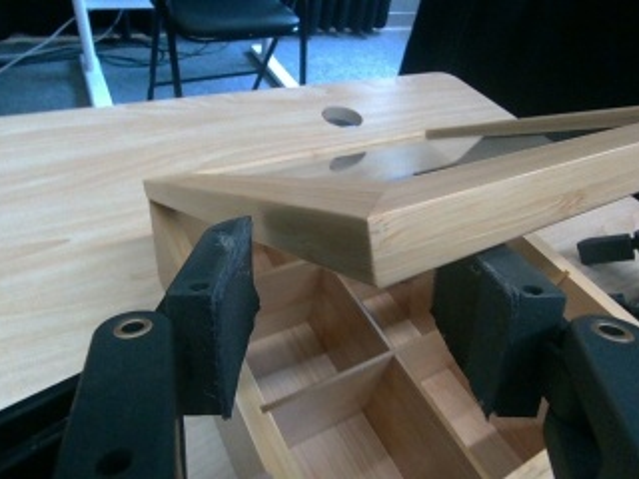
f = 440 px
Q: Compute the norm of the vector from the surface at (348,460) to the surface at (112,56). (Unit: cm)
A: My estimate is 198.8cm.
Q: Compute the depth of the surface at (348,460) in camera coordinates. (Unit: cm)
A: About 23.8cm.
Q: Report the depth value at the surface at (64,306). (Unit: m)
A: Somewhere near 0.282m.
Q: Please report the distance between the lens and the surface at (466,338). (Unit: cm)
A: Maybe 9.0cm.
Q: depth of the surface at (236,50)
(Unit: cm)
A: Close to 196.1cm.
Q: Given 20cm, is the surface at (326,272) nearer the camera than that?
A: nope
